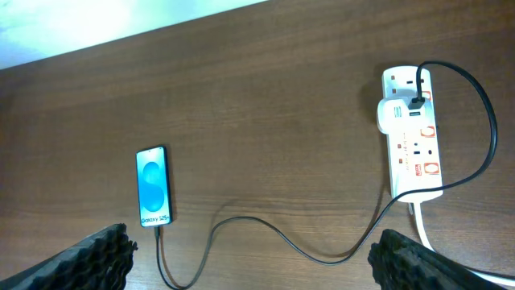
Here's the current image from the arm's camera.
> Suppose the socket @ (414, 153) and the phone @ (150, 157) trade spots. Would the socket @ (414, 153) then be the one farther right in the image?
no
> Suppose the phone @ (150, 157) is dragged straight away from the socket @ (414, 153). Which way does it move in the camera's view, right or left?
left
